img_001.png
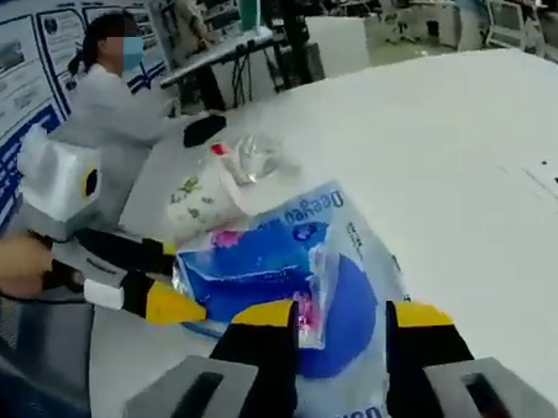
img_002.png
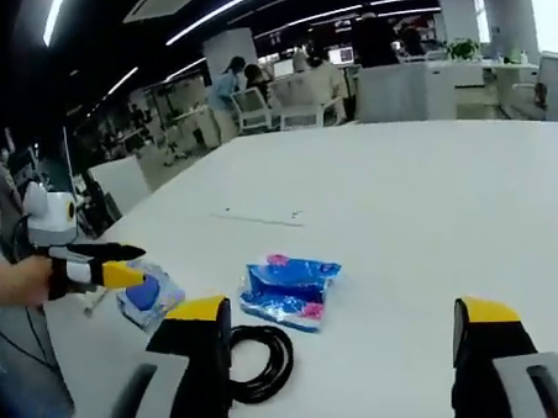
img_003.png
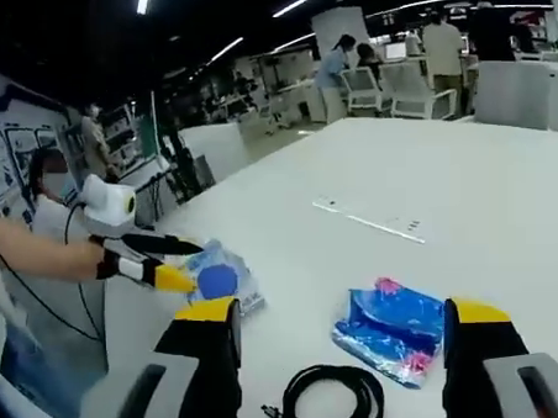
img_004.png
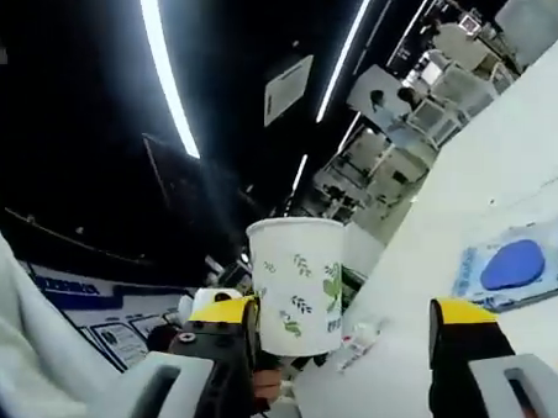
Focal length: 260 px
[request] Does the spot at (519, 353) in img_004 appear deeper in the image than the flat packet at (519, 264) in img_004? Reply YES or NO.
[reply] NO
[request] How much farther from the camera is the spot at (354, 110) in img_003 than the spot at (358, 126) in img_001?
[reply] 266.3 cm
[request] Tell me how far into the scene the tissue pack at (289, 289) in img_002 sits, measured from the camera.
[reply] 35.3 cm
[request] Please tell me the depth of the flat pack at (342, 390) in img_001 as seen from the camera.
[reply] 13.3 cm
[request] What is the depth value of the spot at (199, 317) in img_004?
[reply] 9.7 cm
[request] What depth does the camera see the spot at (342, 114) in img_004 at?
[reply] 559.1 cm
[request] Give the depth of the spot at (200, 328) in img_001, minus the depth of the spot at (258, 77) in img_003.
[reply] -485.5 cm
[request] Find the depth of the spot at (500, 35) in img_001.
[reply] 140.7 cm
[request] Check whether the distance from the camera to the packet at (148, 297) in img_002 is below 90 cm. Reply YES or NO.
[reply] YES
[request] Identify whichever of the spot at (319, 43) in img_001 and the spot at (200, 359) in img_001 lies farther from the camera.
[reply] The spot at (319, 43) in img_001
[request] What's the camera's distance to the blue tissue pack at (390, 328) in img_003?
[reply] 25.0 cm
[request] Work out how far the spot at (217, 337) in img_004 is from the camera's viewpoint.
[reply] 8.4 cm
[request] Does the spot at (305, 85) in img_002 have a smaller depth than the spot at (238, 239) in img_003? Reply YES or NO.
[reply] NO
